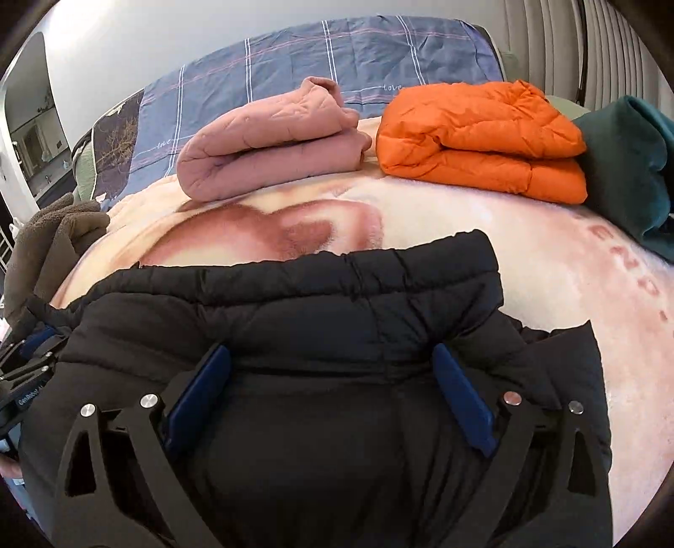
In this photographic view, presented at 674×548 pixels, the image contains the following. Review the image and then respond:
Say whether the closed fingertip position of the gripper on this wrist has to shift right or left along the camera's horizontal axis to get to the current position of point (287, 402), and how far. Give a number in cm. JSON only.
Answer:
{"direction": "left", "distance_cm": 2.0}

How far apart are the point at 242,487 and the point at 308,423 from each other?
0.038 meters

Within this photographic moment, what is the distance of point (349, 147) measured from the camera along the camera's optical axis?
0.249 meters

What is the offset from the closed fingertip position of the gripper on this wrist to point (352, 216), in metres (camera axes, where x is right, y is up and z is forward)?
(0.013, 0.080, 0.066)

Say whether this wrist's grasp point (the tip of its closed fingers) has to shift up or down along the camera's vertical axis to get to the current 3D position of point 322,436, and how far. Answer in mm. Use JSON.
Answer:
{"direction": "down", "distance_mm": 24}

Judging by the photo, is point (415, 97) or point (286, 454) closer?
point (286, 454)

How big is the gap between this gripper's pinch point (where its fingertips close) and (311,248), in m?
0.077

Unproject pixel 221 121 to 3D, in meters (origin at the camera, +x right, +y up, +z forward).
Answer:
(-0.124, 0.169, 0.232)

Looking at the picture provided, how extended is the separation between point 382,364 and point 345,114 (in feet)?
0.776

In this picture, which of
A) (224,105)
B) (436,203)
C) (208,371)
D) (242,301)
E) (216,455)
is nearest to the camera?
(216,455)

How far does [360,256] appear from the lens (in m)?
0.121

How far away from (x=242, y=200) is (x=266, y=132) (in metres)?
0.076

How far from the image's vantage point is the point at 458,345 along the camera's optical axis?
0.343 feet

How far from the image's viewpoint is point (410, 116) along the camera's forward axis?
0.204 metres

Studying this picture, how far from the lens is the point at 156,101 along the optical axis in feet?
2.398

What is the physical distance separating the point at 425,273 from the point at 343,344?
48 millimetres

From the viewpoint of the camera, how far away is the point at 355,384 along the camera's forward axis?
0.355 feet

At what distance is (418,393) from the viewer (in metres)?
0.099

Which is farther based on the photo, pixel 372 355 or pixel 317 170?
pixel 317 170

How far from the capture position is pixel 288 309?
4.37 inches

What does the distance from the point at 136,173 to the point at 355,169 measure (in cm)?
97.8

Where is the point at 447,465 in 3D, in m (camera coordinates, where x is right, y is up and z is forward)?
(0.037, -0.063, 0.062)

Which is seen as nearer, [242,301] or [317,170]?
[242,301]

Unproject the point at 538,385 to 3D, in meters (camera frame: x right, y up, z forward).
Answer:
(0.081, -0.044, 0.071)

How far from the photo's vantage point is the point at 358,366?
108 mm

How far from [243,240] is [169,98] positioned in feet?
3.500

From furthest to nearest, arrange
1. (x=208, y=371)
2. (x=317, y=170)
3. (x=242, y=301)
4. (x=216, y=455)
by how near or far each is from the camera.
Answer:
(x=317, y=170) → (x=242, y=301) → (x=208, y=371) → (x=216, y=455)
